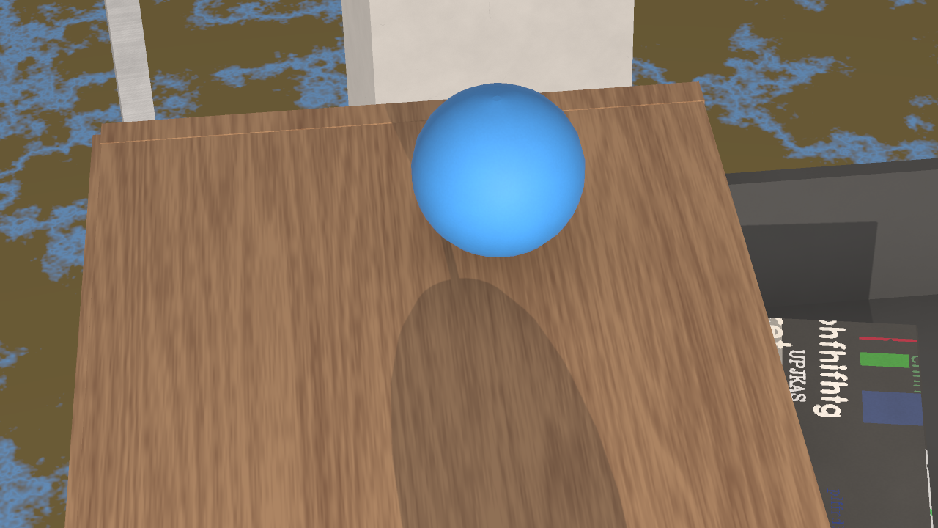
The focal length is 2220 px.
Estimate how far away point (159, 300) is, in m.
0.848
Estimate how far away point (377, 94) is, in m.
2.204
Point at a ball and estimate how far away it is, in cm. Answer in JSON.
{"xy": [497, 170], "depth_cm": 81.8}
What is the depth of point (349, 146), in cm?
92.2
